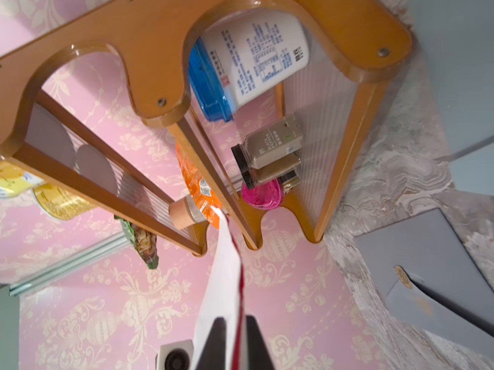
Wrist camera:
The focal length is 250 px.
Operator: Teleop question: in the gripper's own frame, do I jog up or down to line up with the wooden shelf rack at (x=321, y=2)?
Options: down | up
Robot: up
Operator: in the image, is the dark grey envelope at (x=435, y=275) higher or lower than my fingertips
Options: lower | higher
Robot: higher
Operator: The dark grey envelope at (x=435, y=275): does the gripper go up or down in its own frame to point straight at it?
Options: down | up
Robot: down
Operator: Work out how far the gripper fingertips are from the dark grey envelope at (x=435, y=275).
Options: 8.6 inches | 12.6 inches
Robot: 8.6 inches
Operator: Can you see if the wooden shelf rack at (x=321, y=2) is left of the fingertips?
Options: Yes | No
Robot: No
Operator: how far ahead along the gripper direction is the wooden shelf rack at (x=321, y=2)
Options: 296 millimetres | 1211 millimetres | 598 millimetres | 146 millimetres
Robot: 146 millimetres
